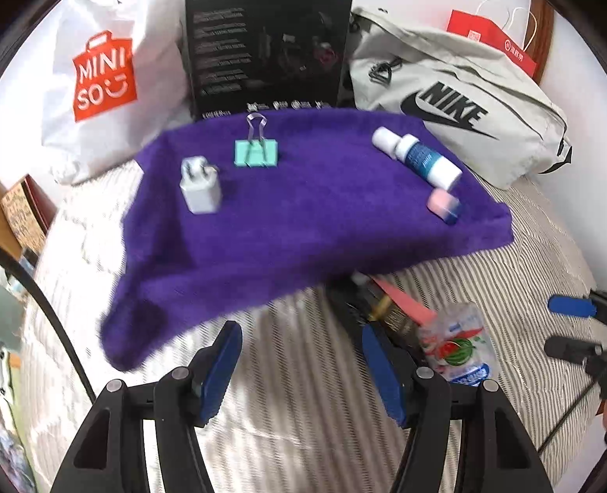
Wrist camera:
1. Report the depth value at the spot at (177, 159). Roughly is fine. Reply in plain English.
The photo places the spot at (177, 159) at a depth of 22 centimetres.
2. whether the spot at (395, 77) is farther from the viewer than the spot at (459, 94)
yes
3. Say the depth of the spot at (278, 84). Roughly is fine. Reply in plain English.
Measured from the camera, the spot at (278, 84) is 28 centimetres away.
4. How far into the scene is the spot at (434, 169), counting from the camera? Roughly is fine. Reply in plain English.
The spot at (434, 169) is at a depth of 22 centimetres.
